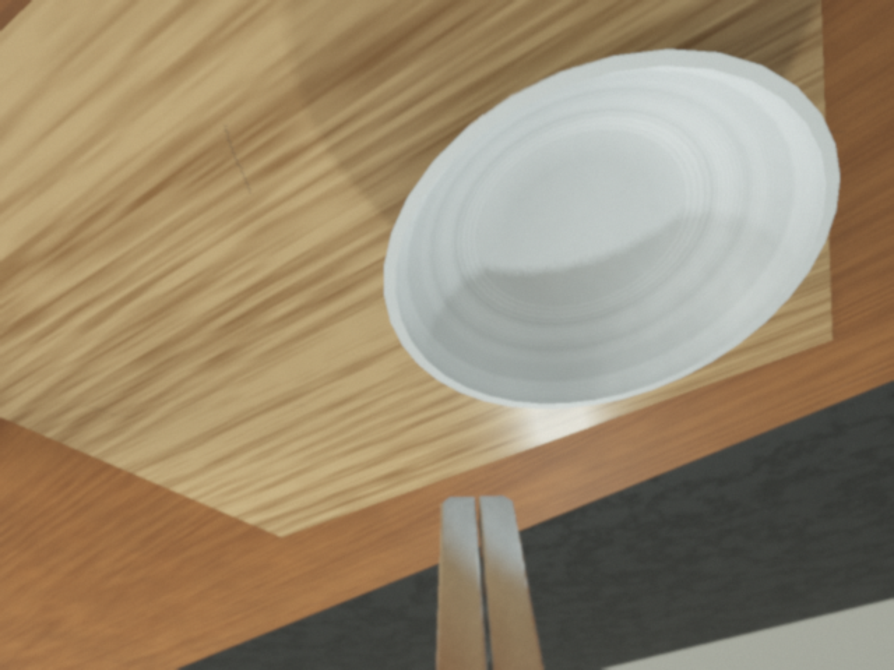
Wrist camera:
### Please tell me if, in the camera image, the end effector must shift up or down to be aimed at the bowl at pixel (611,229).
up

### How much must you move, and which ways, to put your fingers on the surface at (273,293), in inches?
2.4 in to the left, 0.0 in up, 3.5 in forward

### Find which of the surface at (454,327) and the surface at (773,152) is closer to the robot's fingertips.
the surface at (454,327)

